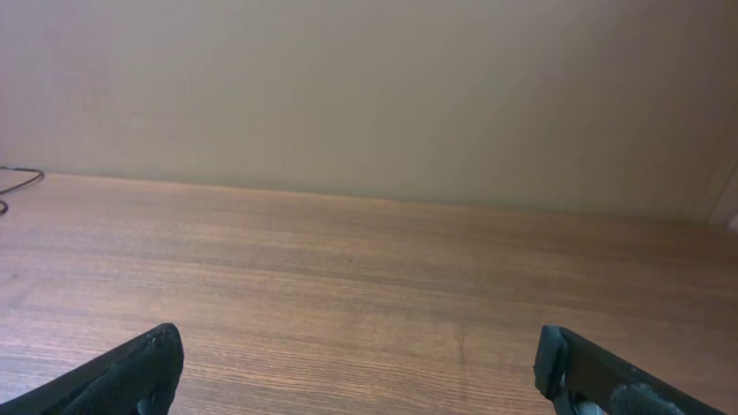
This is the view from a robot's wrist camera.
- Could you estimate how far the spot at pixel (x=623, y=77) is from the camera? Tell me briefly.
- Relative to the camera, the spot at pixel (x=623, y=77) sits at a depth of 53 cm.
- In three-dimensional space, how far apart are the spot at pixel (x=218, y=87) and the spot at pixel (x=135, y=187)? Tell me briefly.
- distance from the spot at pixel (x=218, y=87) to the spot at pixel (x=135, y=187) is roughly 23 cm
- Let me know the depth of the spot at pixel (x=218, y=87). Tell me briefly.
- The camera is separated from the spot at pixel (x=218, y=87) by 59 cm.
- Quick one: depth of the spot at pixel (x=604, y=164)? Tell me briefly.
- The spot at pixel (x=604, y=164) lies at roughly 58 cm from the camera.
